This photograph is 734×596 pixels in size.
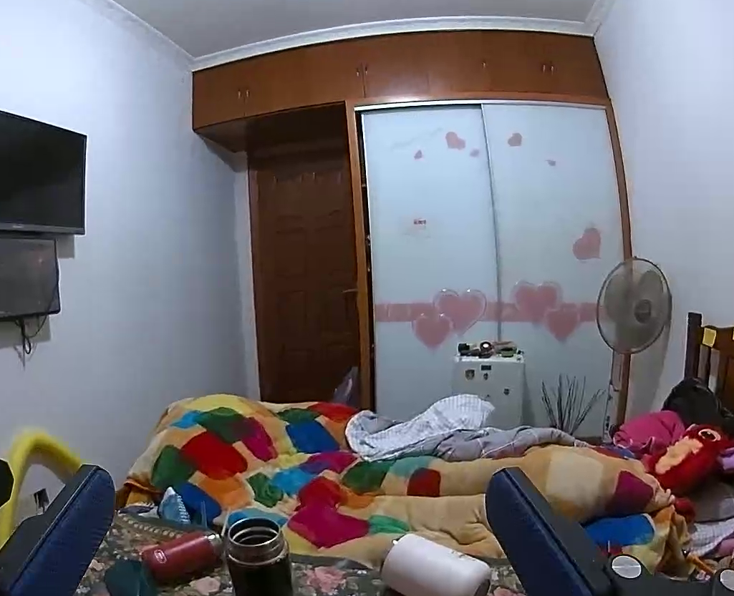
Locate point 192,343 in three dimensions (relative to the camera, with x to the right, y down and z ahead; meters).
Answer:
(-1.027, 0.257, 2.466)

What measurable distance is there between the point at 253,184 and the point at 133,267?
1.440m

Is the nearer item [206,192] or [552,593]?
[552,593]

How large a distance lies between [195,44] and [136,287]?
159.5 cm

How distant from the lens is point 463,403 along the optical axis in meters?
1.329

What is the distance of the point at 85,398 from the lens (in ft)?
5.011

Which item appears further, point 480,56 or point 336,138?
point 336,138

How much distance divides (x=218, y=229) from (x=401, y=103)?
1466 mm

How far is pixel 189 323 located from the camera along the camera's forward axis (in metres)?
2.443

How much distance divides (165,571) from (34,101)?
1740 millimetres

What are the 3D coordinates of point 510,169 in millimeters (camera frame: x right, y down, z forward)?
(801, -711, 2278)

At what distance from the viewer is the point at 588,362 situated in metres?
2.213

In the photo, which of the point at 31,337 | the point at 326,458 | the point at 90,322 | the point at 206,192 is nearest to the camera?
the point at 326,458

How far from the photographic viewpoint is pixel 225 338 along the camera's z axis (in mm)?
2899

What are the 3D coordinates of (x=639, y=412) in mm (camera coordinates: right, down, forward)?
(1491, 551, 2002)

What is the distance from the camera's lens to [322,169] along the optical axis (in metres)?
3.083

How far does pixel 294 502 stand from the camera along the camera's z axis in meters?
0.966

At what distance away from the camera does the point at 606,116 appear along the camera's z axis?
2160 millimetres

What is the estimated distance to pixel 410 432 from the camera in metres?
1.264

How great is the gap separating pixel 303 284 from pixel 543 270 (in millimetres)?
1654

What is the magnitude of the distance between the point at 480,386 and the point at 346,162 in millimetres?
1838

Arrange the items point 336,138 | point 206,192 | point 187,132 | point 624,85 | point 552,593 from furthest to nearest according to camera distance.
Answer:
point 336,138, point 206,192, point 187,132, point 624,85, point 552,593

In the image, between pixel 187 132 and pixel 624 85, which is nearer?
pixel 624 85
